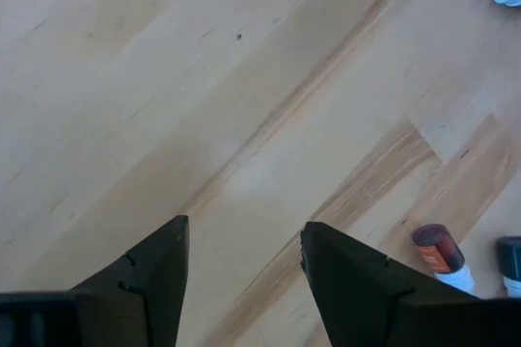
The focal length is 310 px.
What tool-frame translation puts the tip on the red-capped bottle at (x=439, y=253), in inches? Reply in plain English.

I can touch the red-capped bottle at (x=439, y=253) with my fingertips by moving 4 in right, 2 in down and 2 in forward.

